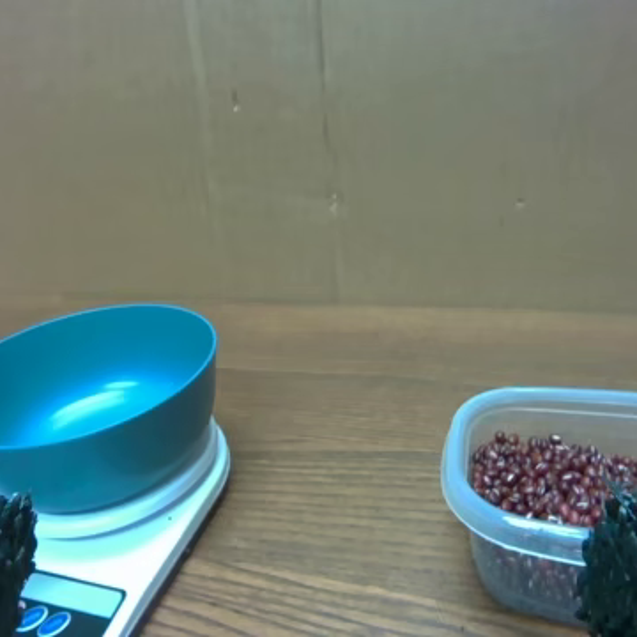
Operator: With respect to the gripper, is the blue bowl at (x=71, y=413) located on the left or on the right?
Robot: left
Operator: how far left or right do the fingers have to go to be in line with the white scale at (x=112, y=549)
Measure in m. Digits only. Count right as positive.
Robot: -0.115
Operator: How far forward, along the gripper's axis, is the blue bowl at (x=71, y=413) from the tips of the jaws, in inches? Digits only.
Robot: 10.7
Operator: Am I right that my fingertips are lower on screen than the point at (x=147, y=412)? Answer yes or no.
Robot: Yes
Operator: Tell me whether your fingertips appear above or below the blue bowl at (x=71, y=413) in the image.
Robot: Below
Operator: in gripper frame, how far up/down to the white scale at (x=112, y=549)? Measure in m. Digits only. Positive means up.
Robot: -0.178
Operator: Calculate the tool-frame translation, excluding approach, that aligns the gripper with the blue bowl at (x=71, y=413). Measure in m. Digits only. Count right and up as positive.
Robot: -0.178, -0.162
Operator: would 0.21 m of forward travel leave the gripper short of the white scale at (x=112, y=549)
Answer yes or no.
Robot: No
